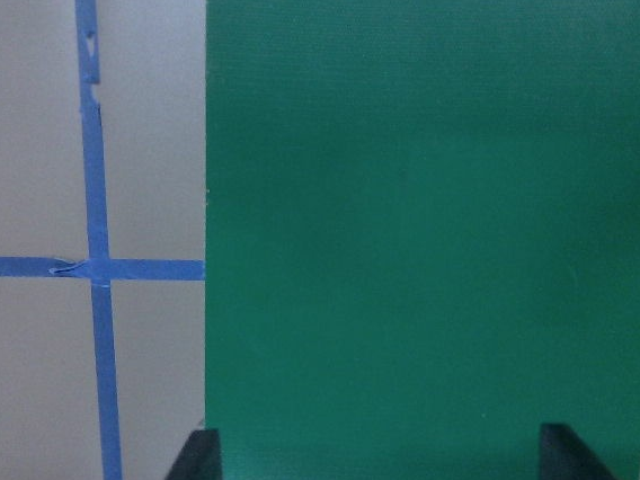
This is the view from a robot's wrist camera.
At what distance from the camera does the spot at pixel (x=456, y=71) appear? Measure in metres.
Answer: 0.165
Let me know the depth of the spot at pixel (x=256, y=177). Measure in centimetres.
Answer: 17.4
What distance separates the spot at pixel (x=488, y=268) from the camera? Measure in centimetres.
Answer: 16.9
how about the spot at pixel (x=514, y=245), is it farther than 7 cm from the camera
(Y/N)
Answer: Y
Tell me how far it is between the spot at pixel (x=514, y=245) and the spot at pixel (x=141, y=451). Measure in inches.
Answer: 8.4
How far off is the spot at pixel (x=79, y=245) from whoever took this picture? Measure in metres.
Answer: 0.262
